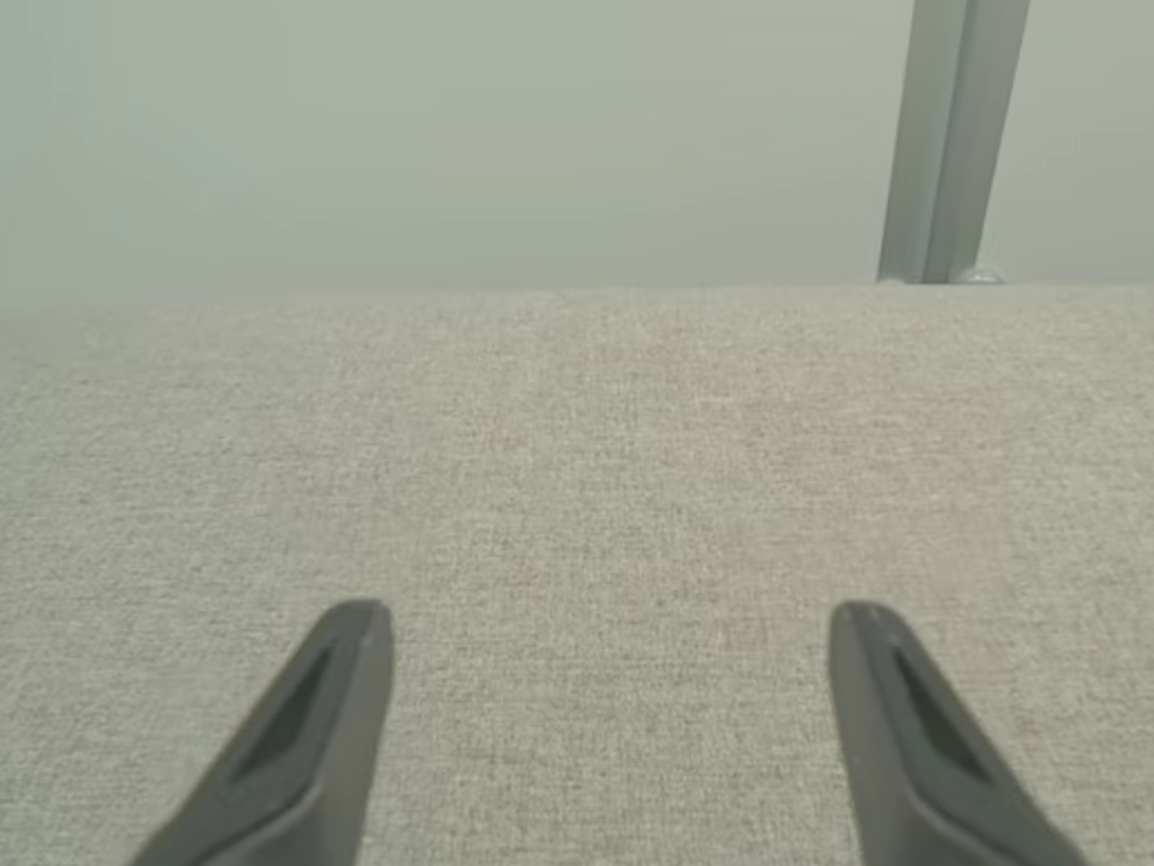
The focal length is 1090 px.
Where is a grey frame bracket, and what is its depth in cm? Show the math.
Location: (949, 193)
Edges: (910, 34), (1021, 48)
Apparent size = sqrt((1021 - 910)^2 + (48 - 34)^2) = 112 px
Real size: about 6.9 cm
Distance from the camera = focal length * real size / apparent size = 1090 * 6.9 / 112 = 67.2 cm
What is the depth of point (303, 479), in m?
0.306
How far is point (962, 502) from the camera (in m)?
0.285
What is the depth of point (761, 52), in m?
0.656
